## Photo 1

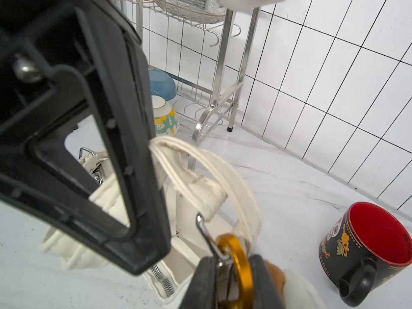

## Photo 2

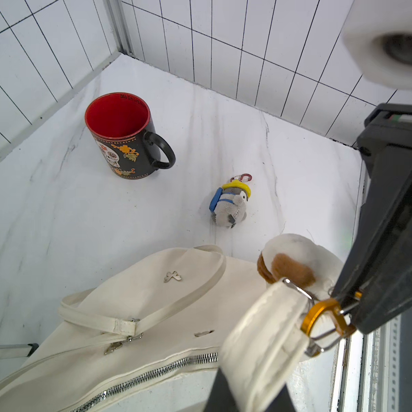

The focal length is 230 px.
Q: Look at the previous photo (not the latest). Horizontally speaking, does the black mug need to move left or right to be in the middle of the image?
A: left
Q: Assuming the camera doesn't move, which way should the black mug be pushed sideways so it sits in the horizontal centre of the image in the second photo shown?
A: right
